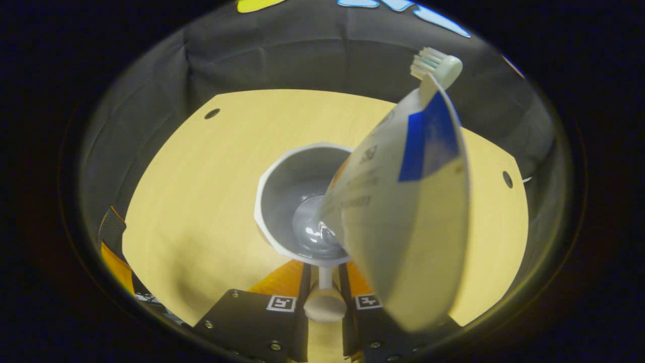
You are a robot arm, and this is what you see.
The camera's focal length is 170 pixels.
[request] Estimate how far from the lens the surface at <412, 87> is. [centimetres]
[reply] ~32.1 cm
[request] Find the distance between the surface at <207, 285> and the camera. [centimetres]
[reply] ~15.4 cm
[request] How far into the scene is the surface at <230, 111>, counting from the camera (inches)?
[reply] ~13.8 in
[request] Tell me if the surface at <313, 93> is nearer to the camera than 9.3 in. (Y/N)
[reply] N
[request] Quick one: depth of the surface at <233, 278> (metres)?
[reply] ~0.166 m
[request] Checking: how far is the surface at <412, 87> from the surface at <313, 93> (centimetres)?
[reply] ~28.5 cm
